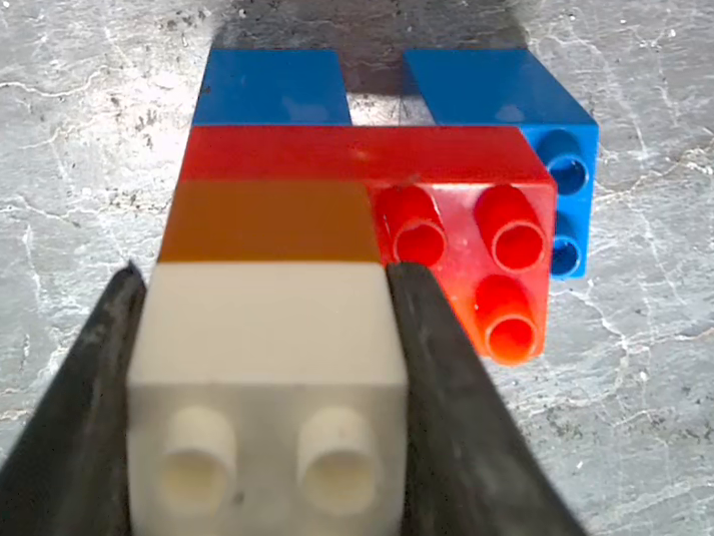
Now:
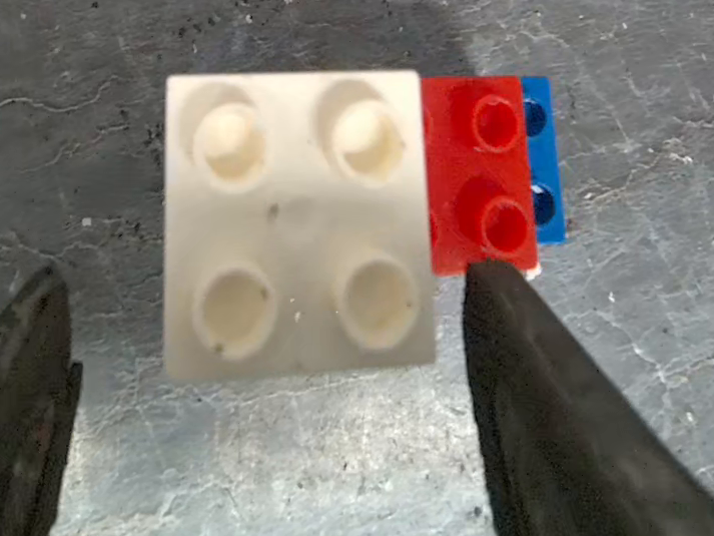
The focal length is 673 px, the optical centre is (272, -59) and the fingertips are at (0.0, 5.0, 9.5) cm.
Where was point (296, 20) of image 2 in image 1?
[295, 16]
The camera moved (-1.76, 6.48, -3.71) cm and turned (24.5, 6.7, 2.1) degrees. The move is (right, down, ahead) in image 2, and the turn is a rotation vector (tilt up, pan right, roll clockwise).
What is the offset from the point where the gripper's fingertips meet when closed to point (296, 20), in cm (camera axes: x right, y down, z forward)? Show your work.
In image 1: (295, 16)
Lens distortion: small
With the camera's turn undone = (295, 16) rotated by (-24.5, -6.7, -2.1) degrees = (221, 345)
Shift in y = 345 − 20 = 325 px
Pixels from centre = 345 − (-59) = 404 px
Depth = (focal length × move down − pixels from centre × move ahead) ÷ shift = (673 × 6.48 − 404 × (-3.71)) ÷ 325 = (4361.04 − (-1498.84)) ÷ 325 = 5859.88 ÷ 325 = 18.0 cm
Right of the camera = (x − centre x) × depth ÷ focal length = (296 − 272) × 18.0 ÷ 673 = 0.6 cm
Down from the camera = (y − centre y) × depth ÷ focal length = (20 − (-59)) × 18.0 ÷ 673 = 2.1 cm
From the fingertips = (right, down, depth) − fingertips = (0.6, 2.1, 18.0) − (0.0, 5.0, 9.5) = (0.6, -2.9, 8.5) cm
Between the fingers? no
